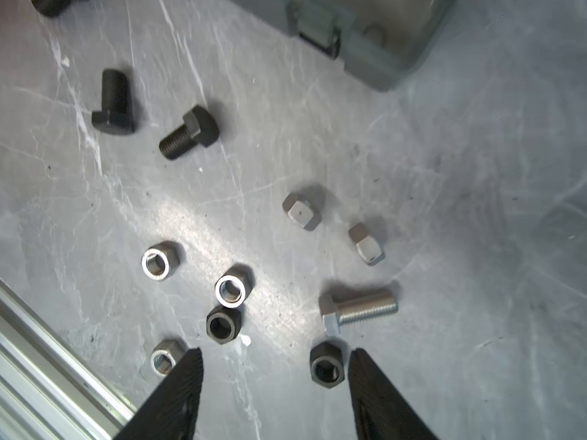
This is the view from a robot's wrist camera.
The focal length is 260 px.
real distance the point at (7, 31) to the silver hex-head bolt at (357, 308) (mm) = 340
the silver hex-head bolt at (357, 308) depth value (mm) = 174
distance camera to the point at (171, 216) (mm) = 196
the point at (446, 53) observed depth (mm) = 161
